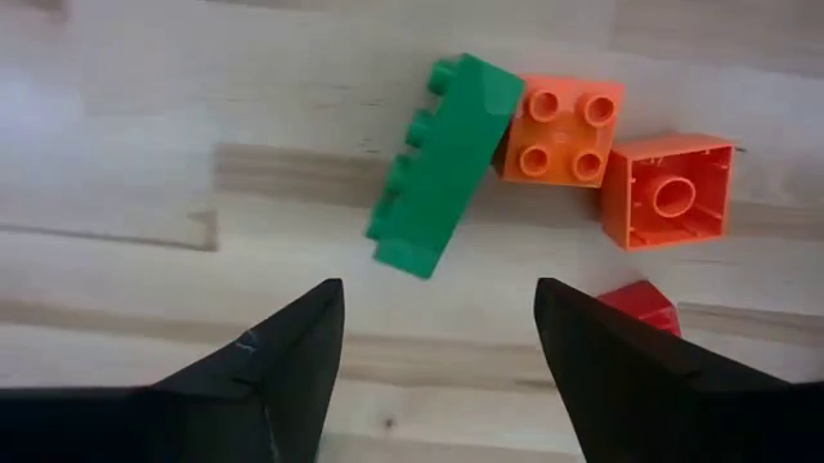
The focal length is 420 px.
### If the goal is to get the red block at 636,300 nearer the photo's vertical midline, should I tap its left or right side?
Right.

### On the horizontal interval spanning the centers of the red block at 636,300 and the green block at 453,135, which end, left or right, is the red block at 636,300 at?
Right.

